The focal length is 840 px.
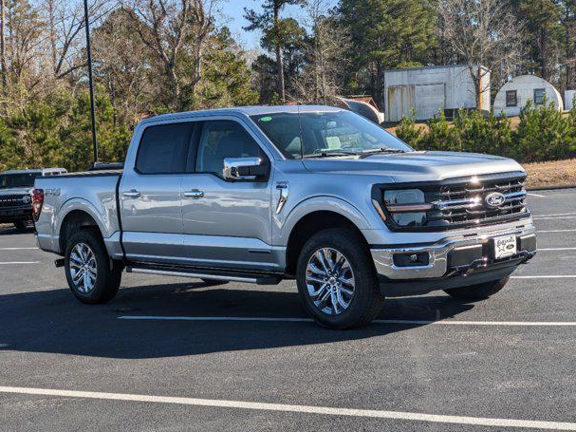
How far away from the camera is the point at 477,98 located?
220 ft

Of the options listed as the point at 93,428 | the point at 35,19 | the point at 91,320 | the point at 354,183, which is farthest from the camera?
the point at 35,19

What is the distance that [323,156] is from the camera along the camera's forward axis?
26.7ft

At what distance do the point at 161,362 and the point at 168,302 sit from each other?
3253mm

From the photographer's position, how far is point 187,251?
28.9 feet

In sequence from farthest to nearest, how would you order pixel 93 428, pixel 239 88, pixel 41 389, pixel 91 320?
pixel 239 88 → pixel 91 320 → pixel 41 389 → pixel 93 428

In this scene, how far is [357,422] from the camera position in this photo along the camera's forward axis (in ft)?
16.2

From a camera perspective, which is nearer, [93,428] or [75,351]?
[93,428]

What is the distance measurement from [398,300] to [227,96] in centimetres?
4069

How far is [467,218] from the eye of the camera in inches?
288

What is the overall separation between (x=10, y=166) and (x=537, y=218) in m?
24.2

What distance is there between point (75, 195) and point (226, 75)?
4596cm

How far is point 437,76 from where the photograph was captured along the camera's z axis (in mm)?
68133

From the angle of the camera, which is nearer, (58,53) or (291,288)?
(291,288)

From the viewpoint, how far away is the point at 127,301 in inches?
406

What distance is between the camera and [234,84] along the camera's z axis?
56568mm

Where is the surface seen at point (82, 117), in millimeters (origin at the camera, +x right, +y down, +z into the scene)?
(-9120, -4371, 37160)

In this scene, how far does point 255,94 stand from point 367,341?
161 feet

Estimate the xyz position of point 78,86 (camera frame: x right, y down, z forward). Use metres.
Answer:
(-16.35, -10.06, 65.39)

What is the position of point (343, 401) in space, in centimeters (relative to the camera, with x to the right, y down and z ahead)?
(35, 119, 540)

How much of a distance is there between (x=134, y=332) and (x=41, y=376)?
5.55ft

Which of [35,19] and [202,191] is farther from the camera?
[35,19]

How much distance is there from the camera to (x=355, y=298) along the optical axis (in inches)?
289
